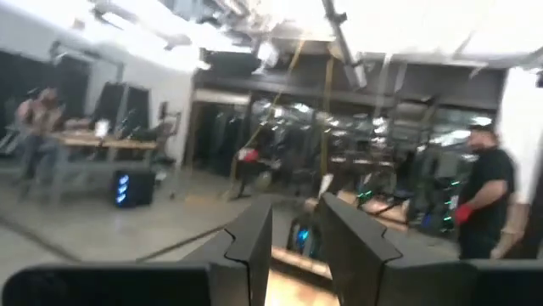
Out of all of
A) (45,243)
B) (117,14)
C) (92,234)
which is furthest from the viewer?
(117,14)

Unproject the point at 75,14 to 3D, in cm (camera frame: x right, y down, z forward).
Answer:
(-262.2, -187.1, 359.7)

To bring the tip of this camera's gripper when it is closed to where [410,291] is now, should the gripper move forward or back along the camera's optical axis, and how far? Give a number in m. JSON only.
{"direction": "back", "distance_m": 0.061}

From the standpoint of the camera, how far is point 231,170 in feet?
16.05

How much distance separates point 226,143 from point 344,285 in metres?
4.90

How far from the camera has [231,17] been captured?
3605 millimetres

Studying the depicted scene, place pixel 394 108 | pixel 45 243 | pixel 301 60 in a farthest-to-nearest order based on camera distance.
1. pixel 301 60
2. pixel 394 108
3. pixel 45 243

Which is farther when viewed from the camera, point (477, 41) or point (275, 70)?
point (275, 70)

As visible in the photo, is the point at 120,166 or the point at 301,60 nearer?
the point at 120,166

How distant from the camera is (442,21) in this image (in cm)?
334.6

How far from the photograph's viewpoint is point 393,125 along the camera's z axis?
13.553 feet

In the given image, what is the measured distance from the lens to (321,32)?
12.845ft

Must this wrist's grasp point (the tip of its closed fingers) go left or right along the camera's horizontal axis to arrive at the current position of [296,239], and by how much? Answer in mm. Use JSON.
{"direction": "right", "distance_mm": 221}

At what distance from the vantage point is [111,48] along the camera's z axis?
13.023 ft

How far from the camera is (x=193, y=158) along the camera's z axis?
16.637ft

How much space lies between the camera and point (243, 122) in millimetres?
4803

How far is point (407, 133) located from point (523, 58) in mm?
1643

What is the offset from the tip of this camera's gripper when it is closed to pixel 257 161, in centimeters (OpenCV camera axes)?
(-27.8, 7.3, 458.0)

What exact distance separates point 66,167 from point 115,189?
604 mm

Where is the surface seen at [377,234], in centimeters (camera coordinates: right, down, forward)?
(2.7, 2.0, 7.1)

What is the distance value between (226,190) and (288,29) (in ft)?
9.37

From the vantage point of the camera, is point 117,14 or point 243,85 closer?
point 117,14

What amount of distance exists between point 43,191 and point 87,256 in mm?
1823

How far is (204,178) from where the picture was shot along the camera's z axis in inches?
199.72

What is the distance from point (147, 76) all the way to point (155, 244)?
2.90 meters

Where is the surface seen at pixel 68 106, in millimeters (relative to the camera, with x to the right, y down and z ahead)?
(-2731, -652, 3625)

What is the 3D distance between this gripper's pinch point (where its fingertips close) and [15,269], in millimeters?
2704
